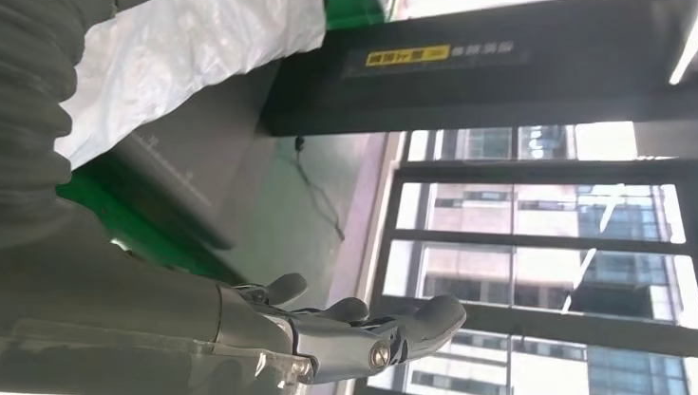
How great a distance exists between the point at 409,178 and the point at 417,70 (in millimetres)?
3291

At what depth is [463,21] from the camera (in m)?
0.46

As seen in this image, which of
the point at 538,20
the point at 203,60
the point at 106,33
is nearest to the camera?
the point at 106,33

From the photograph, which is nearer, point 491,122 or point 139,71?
point 139,71

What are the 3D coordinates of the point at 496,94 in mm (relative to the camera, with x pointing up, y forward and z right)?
(98, 390, 141)

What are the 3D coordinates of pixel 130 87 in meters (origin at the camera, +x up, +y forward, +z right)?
(0.072, 0.268, -0.143)

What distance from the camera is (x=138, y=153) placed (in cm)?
32.5

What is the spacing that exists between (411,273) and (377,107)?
289.4 centimetres

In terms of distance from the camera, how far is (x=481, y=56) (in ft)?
1.38

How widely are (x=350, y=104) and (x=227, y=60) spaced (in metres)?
0.14

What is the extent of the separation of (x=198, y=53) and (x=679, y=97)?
39.5cm

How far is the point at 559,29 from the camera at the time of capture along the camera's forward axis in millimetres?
407

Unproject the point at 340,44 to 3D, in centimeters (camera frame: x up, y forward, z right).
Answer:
(18.7, 50.2, -1.0)

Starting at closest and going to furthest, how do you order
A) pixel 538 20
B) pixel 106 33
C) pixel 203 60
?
pixel 106 33 < pixel 203 60 < pixel 538 20

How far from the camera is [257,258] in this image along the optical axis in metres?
0.54

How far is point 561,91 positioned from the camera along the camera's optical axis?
14.55 inches

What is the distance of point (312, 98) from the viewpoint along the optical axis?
1.525ft

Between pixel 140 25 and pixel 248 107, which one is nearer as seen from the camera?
pixel 140 25

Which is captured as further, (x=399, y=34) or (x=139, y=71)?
(x=399, y=34)

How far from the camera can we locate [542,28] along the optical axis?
0.41m

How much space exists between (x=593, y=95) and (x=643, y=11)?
4.43 inches

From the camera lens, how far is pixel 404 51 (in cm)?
45.9

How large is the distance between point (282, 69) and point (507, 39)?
10.26 inches
